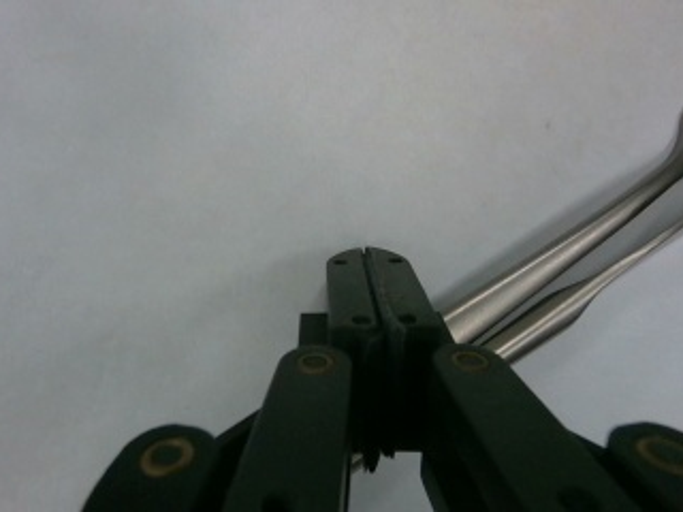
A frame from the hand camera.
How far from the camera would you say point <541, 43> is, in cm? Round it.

12 cm

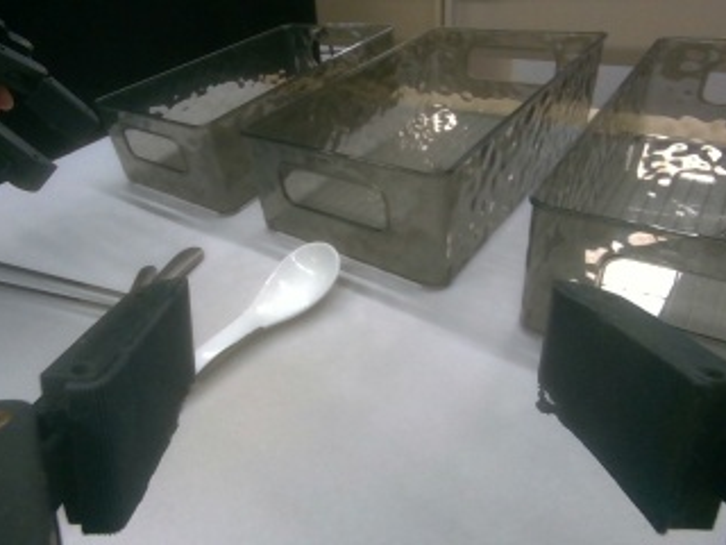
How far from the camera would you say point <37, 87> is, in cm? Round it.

30 cm

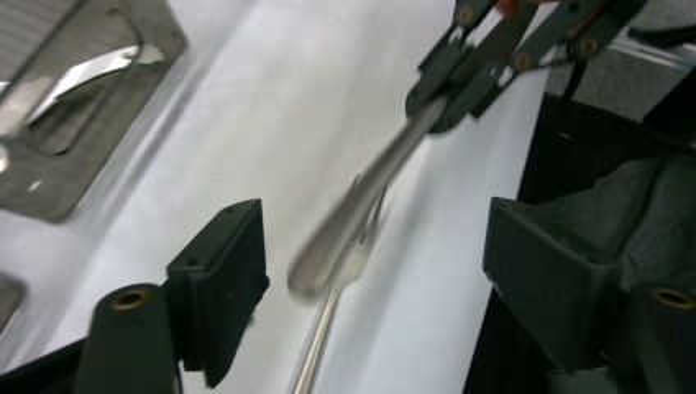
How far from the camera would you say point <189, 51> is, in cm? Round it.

25 cm

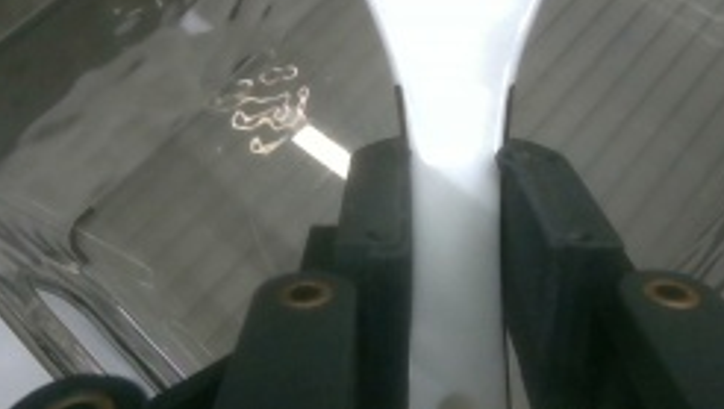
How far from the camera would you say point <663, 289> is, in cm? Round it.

7 cm

